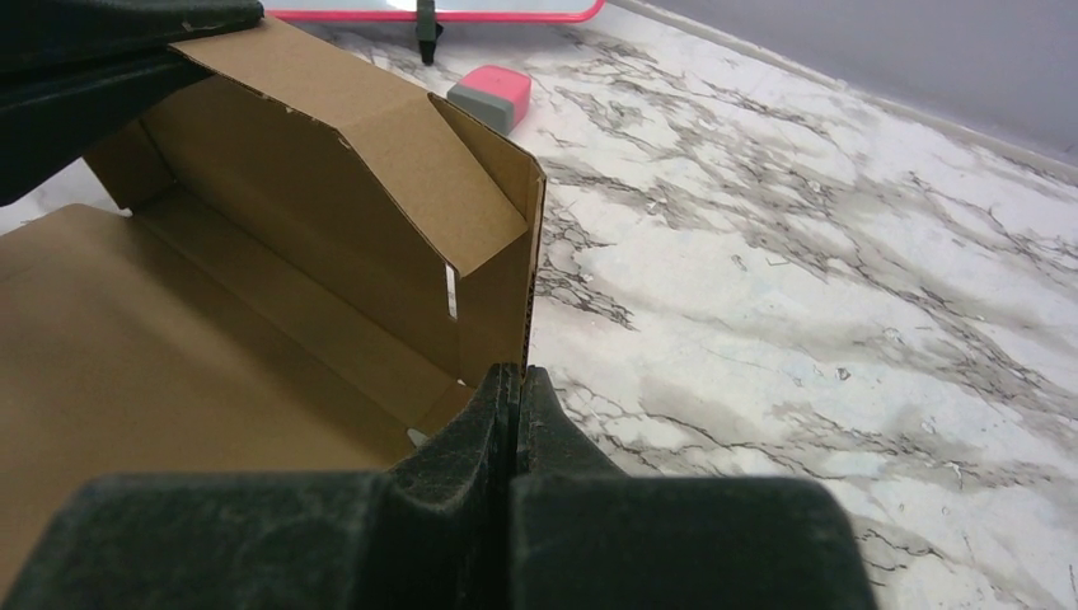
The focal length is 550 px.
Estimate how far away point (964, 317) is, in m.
0.296
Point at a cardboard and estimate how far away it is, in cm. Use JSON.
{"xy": [234, 337], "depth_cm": 24.0}
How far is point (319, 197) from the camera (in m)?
0.198
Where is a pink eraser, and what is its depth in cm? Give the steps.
Position in the image: (500, 81)
Edges: (478, 68), (528, 107)
Apparent size = sqrt((528 - 478)^2 + (107 - 68)^2) = 63 px
Physical size ≈ 4.3 cm
Distance = focal length * physical size / apparent size = 550 * 4.3 / 63 = 37.5 cm
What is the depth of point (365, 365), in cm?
23.5
